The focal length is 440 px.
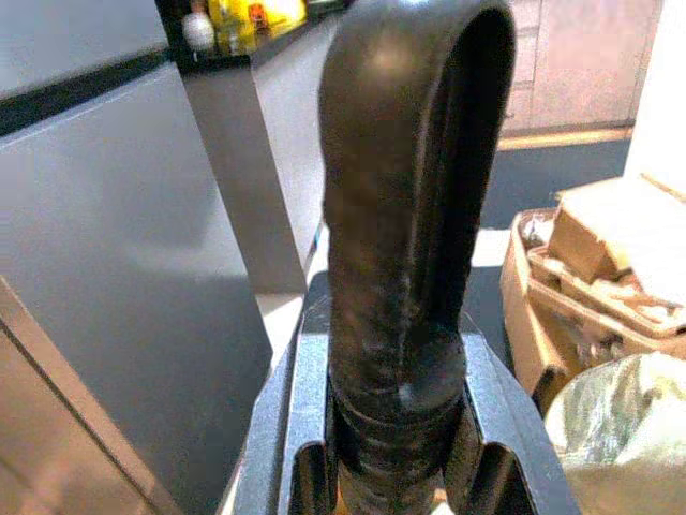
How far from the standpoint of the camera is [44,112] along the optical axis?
48.4 cm

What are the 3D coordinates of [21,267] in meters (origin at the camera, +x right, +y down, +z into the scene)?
(-0.344, 0.015, 0.463)

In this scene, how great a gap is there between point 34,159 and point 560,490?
0.571 meters

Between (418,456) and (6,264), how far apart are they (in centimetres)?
52.2

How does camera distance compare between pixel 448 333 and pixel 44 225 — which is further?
pixel 44 225

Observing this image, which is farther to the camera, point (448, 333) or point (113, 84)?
point (113, 84)

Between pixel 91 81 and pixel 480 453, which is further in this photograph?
pixel 91 81

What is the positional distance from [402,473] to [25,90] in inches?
22.19

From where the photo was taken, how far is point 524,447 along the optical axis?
65 millimetres

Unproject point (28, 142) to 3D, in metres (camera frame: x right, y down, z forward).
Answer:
(-0.341, -0.120, 0.468)

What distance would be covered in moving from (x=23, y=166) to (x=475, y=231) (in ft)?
1.792

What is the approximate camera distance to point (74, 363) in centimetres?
53.5

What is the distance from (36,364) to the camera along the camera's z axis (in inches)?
20.44

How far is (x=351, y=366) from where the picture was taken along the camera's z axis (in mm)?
62

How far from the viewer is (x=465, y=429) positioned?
7.0 centimetres

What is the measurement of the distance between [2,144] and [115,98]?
17.3 cm

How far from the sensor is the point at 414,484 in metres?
0.078

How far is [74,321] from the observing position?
0.529 meters

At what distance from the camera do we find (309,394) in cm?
7.1

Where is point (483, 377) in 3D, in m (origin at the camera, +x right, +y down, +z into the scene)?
(0.024, 0.021, 0.074)

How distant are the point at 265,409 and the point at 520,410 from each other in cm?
4.1
